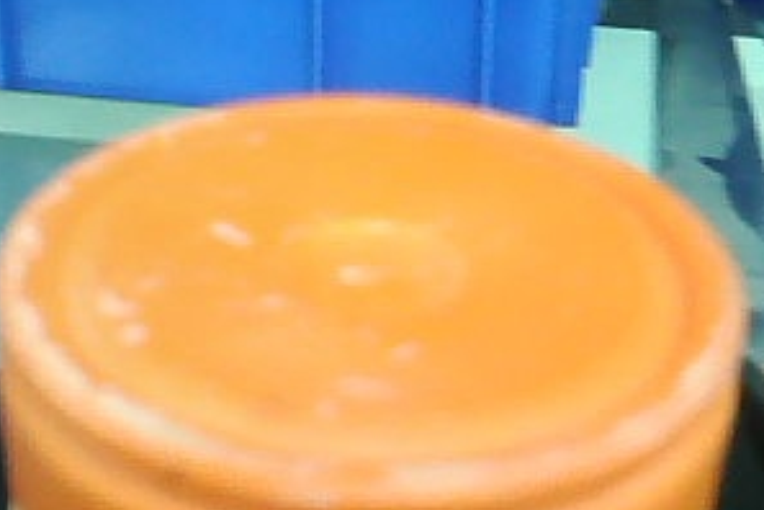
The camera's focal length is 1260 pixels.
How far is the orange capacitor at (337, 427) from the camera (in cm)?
7.9
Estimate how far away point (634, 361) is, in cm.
7.7
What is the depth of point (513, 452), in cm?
6.8
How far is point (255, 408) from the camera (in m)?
0.072
